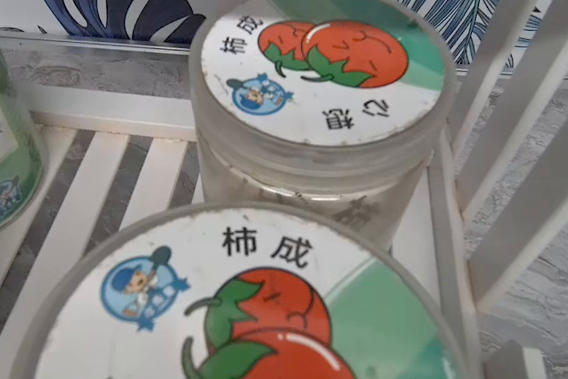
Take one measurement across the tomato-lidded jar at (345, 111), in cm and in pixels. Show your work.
Actual span ≈ 7.7 cm
Opposite edges: (189, 69), (439, 136)
Span in pixels = sqrt((439 - 189)^2 + (136 - 69)^2) = 259 px
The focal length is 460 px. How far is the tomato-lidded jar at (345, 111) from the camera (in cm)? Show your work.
Depth = focal length * actual span / span in pixels = 460 * 7.7 / 259 = 13.7 cm
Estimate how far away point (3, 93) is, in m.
0.193
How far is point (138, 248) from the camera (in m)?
0.080
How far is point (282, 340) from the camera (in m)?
0.072
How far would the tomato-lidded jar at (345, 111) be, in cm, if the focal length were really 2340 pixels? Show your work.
Depth = focal length * actual span / span in pixels = 2340 * 7.7 / 259 = 69.6 cm
